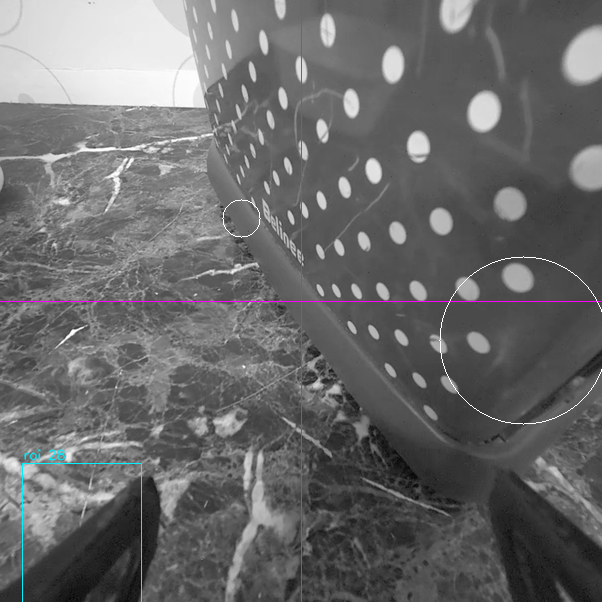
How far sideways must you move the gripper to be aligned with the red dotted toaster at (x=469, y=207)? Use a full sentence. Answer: Relative to the jaws, the side-to-side position of the red dotted toaster at (x=469, y=207) is 0.031 metres right.
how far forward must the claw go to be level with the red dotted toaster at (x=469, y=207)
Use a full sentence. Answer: The along-axis distance from the fingertips to the red dotted toaster at (x=469, y=207) works out to 0.012 metres.
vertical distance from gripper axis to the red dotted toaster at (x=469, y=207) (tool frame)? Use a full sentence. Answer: On the wrist cam picture, the red dotted toaster at (x=469, y=207) is away from where the fingers aim, vertically, by 0.071 metres up.
